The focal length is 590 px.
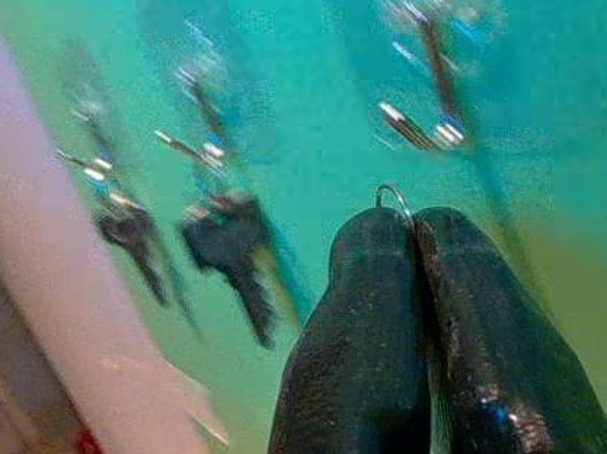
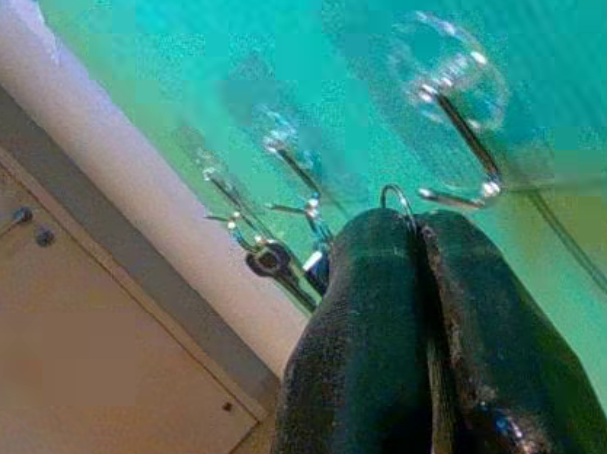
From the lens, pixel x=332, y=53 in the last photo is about 128 mm away.
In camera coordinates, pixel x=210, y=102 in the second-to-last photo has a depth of 178 mm.
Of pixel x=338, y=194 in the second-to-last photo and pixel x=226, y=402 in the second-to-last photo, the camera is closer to pixel x=338, y=194 in the second-to-last photo.
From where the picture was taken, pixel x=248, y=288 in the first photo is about 194 mm away.
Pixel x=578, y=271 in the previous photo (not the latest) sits 107 mm from the camera.
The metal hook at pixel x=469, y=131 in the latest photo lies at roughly 111 mm from the camera.
